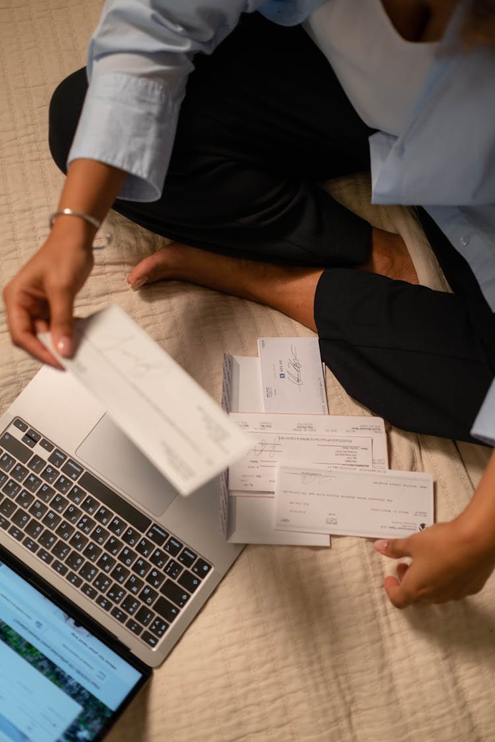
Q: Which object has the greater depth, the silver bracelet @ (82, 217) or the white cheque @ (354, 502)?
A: The white cheque.
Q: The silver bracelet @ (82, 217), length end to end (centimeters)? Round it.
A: 6 cm.
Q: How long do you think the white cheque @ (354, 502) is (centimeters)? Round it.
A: 16 cm.
